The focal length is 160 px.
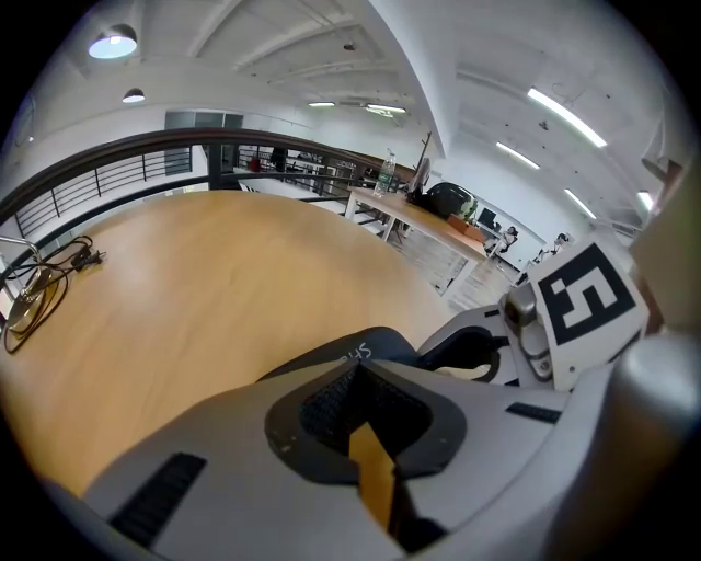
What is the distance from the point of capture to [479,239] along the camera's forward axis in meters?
1.007

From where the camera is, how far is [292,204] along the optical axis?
0.502 meters

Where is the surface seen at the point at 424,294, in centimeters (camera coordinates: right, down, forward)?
(14.1, 2.8, 31.1)

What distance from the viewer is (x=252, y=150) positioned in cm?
345.4

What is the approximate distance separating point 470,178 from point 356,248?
5699 millimetres

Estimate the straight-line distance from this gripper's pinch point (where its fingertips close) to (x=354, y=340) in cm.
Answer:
2.4

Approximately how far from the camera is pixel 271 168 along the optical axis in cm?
342.8

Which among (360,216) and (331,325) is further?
(360,216)

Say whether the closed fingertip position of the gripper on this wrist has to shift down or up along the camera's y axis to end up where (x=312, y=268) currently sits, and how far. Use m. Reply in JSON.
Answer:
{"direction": "up", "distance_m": 0.072}

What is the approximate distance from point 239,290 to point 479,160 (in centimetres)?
607.5

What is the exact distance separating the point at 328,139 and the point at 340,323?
6.305 metres

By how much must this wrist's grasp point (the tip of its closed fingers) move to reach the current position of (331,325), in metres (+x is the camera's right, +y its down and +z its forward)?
(-0.035, 0.003, 0.088)

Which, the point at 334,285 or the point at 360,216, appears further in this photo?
the point at 360,216

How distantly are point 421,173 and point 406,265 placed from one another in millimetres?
2296

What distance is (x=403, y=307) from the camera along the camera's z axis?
263 millimetres

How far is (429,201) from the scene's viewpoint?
1.266m

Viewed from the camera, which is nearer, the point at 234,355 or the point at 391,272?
the point at 234,355

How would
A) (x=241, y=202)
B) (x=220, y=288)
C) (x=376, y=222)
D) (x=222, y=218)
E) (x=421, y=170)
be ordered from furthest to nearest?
(x=376, y=222)
(x=421, y=170)
(x=241, y=202)
(x=222, y=218)
(x=220, y=288)

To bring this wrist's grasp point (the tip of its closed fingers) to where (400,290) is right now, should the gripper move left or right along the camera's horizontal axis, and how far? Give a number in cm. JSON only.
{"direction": "right", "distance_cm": 7.8}

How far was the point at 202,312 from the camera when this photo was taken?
150 millimetres

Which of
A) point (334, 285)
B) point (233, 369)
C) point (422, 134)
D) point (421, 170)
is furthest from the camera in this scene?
point (422, 134)

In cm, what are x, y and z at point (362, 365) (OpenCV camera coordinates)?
(0.6, 5.4, 9.7)

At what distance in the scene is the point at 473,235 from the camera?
0.988m

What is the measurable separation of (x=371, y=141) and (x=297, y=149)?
16.382 feet

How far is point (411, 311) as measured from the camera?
260mm

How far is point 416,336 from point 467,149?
5994mm

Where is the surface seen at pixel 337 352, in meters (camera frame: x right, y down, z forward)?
(-0.012, 0.055, 0.120)
